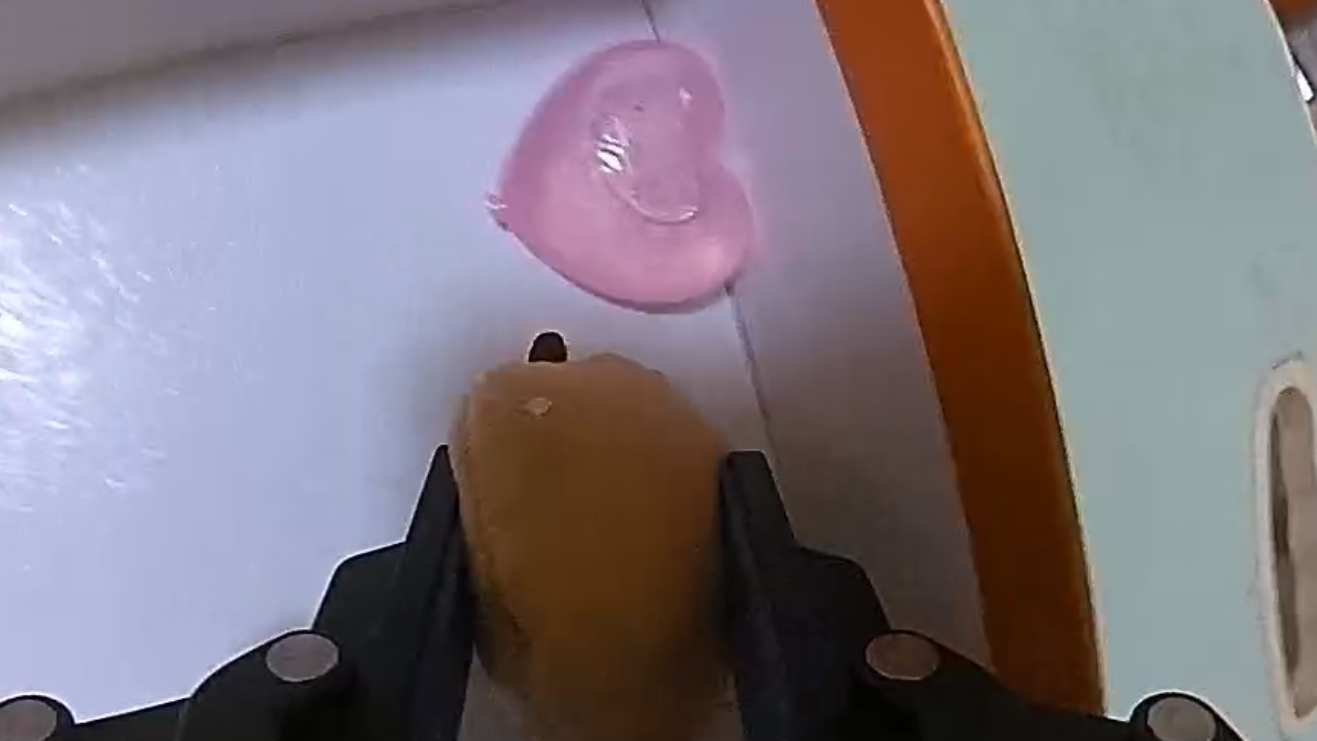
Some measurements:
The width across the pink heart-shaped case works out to 0.039 meters.
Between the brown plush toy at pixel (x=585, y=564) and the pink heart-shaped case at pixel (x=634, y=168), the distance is 0.061 meters.
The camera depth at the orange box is 0.103 meters.
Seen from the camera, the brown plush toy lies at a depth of 0.102 meters.
